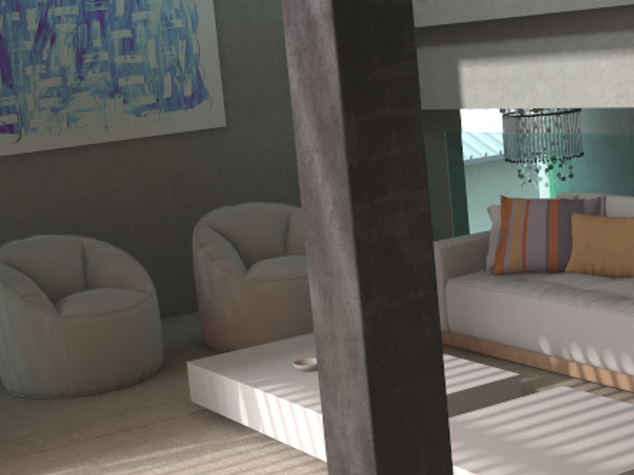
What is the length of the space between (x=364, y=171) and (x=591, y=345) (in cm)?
457

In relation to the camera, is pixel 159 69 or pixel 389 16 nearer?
pixel 389 16

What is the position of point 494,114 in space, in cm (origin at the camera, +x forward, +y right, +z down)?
(999, 141, -97)

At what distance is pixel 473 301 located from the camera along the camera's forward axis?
6.67m

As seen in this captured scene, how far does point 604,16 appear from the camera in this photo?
7191mm

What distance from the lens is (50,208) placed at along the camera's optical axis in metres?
8.02

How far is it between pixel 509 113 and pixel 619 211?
2.83 metres

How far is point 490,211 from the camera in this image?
7.17 meters

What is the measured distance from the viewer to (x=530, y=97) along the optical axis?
7849 mm

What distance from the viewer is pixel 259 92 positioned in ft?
28.6

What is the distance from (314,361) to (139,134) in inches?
115

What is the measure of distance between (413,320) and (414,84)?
30 cm

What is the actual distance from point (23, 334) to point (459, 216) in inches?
155

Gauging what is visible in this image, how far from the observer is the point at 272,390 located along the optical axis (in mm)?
5558

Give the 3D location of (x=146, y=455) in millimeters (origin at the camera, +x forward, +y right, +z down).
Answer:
(5617, -757, 966)

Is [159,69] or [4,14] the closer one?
[4,14]

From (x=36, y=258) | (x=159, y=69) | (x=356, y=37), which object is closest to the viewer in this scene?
(x=356, y=37)

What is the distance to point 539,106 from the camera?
780 centimetres

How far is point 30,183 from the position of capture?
7937 millimetres

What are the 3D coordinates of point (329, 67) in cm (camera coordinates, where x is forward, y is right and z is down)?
(156, 1, -21)

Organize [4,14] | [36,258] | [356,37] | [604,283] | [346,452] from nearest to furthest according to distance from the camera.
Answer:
[356,37]
[346,452]
[604,283]
[36,258]
[4,14]

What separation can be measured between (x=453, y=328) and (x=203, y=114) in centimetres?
257

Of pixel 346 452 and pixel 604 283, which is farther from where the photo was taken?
pixel 604 283
